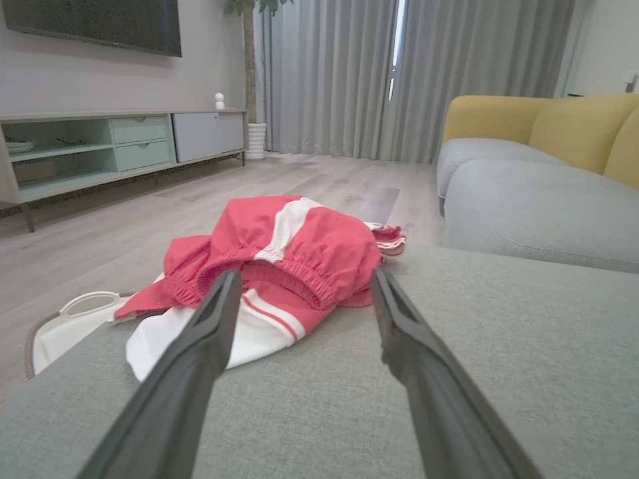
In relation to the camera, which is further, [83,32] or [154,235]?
[83,32]

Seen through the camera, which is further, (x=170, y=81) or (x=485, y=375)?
(x=170, y=81)

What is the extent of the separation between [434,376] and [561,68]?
395.3 cm

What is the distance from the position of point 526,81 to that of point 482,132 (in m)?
1.091

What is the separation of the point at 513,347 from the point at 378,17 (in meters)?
3.850

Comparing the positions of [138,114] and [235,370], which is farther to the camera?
[138,114]

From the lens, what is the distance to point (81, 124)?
1730 mm

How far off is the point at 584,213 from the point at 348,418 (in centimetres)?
76.8

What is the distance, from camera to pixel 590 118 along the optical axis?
1618mm

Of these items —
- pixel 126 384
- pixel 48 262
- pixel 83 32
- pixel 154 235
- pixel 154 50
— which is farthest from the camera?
pixel 154 50

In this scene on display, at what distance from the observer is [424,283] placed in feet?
1.185

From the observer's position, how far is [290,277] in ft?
0.945

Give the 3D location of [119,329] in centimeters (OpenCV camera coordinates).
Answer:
(-18.8, 8.5, 29.1)

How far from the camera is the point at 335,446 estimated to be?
191 mm

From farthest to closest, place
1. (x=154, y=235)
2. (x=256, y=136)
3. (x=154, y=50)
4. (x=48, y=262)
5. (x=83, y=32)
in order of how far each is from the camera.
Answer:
(x=256, y=136), (x=154, y=50), (x=83, y=32), (x=154, y=235), (x=48, y=262)

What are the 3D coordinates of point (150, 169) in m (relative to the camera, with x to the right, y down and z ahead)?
(-1.050, -0.432, 1.979)

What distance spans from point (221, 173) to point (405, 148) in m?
2.022

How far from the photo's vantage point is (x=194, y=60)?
269.7cm

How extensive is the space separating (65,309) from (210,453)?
2.397 feet

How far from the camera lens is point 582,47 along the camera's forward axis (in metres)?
2.599

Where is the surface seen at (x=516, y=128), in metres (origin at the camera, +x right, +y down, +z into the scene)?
(1.473, -0.836, 2.513)

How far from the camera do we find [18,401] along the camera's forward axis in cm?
22.0

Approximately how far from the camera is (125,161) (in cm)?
182.6
